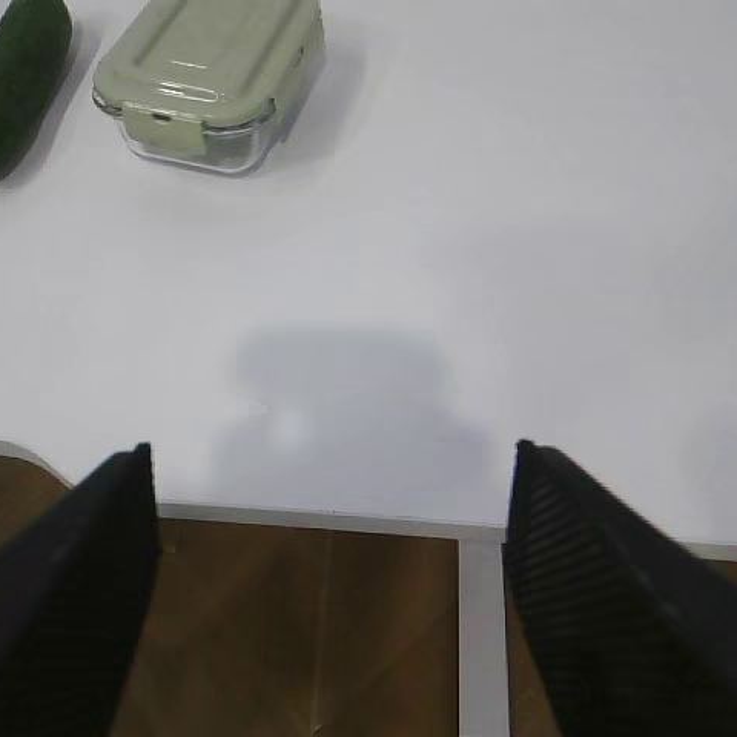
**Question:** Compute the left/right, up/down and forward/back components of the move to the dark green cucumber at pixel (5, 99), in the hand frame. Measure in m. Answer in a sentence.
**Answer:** In the tool frame, the dark green cucumber at pixel (5, 99) is offset from the fingertips by 0.180 m left, 0.019 m up and 0.360 m forward.

